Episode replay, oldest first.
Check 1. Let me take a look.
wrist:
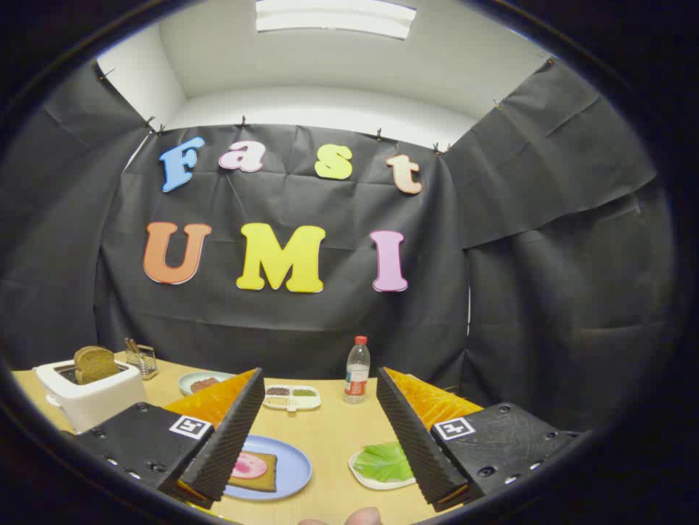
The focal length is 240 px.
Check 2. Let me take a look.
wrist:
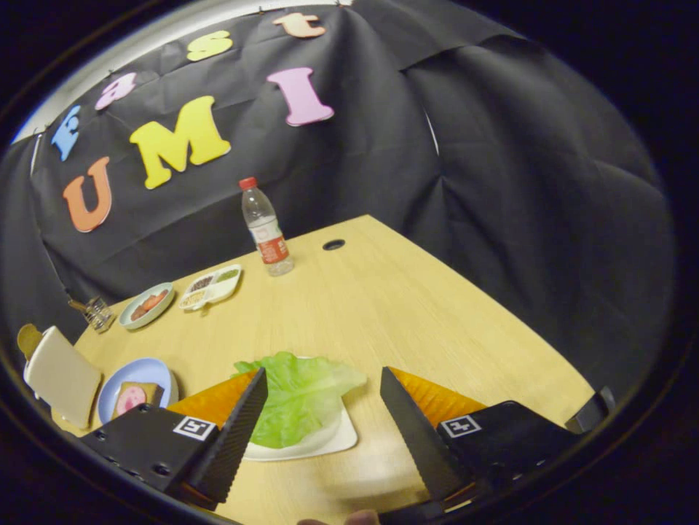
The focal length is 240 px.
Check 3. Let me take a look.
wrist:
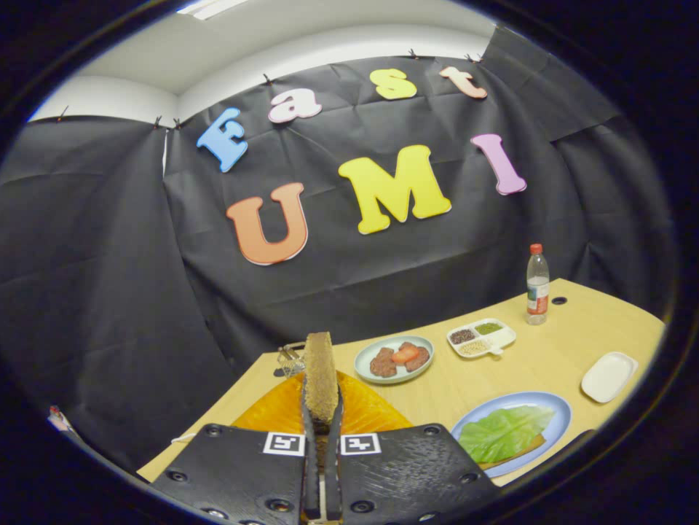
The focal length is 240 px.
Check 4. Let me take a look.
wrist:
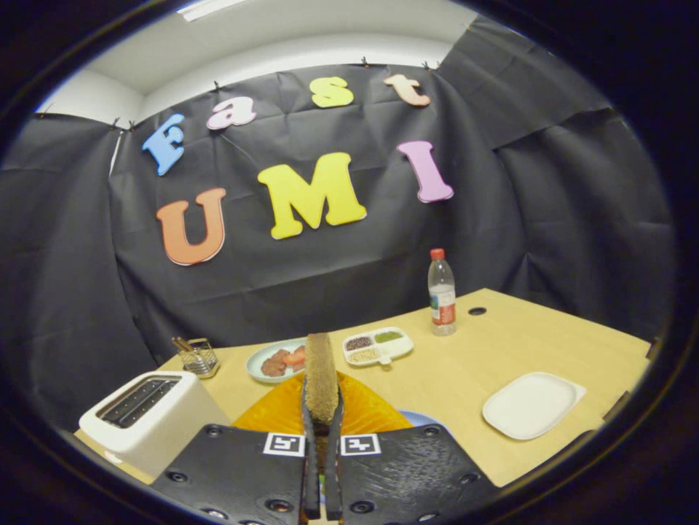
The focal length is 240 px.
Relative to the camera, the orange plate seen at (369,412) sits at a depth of 8.5 centimetres.
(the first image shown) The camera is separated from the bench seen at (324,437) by 34.0 centimetres.
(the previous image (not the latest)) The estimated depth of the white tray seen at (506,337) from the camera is 45.0 centimetres.
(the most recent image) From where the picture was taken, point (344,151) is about 82.8 centimetres away.
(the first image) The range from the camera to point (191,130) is 89.5 centimetres.
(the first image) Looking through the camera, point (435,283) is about 104.8 centimetres away.
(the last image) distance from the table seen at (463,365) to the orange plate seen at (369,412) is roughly 37.3 centimetres
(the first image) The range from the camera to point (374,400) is 53.9 centimetres.
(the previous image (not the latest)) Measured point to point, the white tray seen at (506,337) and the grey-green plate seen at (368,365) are 36.3 centimetres apart.
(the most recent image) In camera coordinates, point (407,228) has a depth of 85.3 centimetres.
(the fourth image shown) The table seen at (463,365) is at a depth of 36.1 centimetres.
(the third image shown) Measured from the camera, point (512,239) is 77.5 centimetres away.
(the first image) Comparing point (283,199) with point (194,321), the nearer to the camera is point (194,321).
